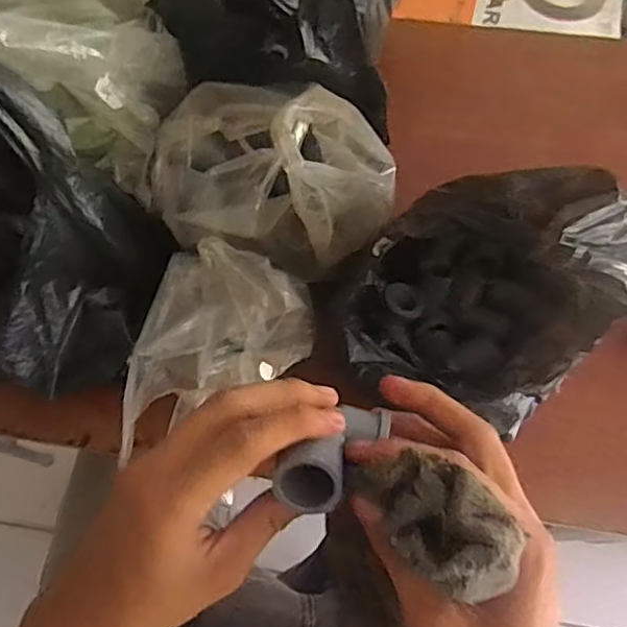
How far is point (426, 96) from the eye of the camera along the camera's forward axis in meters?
0.62

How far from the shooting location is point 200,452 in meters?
0.25

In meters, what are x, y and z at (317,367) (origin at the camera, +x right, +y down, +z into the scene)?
(0.001, 0.043, 0.474)

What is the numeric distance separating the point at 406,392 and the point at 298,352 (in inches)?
6.48

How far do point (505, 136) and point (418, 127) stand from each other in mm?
80

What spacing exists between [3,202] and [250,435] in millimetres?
264

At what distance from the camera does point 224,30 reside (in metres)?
0.44

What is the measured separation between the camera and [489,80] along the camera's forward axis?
0.63 m

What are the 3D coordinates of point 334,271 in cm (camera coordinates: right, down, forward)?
(1.4, -3.2, 49.2)

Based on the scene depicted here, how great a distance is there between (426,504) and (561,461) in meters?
0.32

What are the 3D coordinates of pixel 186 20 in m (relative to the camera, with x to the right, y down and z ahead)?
(-0.098, -0.219, 0.460)

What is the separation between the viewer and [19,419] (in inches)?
19.41

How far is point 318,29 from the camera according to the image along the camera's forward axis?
1.328 feet

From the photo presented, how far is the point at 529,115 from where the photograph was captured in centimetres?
59.6

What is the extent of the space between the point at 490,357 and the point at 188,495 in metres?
0.28

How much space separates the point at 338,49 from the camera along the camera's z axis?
16.87 inches

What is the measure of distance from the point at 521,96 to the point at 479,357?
295mm

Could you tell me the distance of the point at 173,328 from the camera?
16.81 inches
